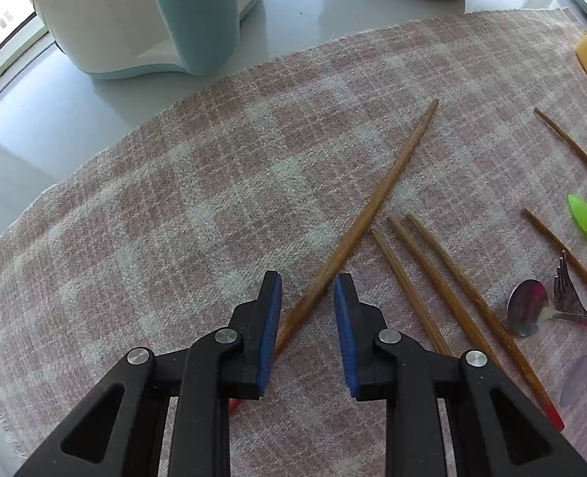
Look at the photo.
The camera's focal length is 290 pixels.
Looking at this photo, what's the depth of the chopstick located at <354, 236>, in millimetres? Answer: About 143 millimetres.
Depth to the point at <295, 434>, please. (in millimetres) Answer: About 127 millimetres.
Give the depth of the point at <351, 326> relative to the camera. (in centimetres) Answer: About 8.5 centimetres.
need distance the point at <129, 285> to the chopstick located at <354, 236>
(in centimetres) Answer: About 12.4 centimetres.
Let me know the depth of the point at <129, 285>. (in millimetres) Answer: About 139 millimetres.
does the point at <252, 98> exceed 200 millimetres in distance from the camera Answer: No.
